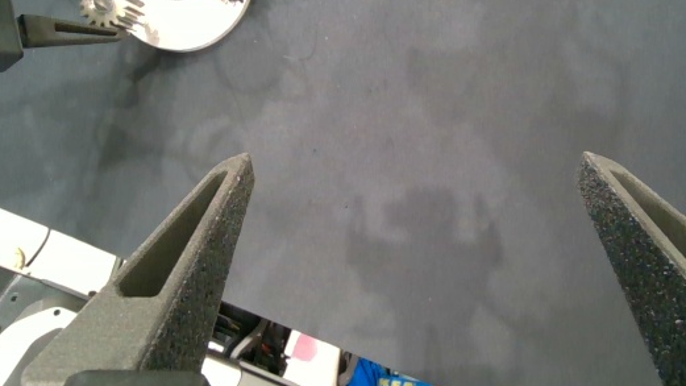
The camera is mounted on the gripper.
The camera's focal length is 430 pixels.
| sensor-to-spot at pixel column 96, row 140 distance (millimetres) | 420 |
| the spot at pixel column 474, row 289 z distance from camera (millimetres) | 364 |
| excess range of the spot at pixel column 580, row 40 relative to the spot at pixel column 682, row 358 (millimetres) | 263 |
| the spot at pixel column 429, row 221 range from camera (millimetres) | 368 |
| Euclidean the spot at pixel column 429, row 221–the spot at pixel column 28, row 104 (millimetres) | 398 |
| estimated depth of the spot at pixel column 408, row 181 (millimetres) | 370 |
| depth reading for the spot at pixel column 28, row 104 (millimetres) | 431 |
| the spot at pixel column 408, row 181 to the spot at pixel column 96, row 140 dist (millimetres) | 296 |
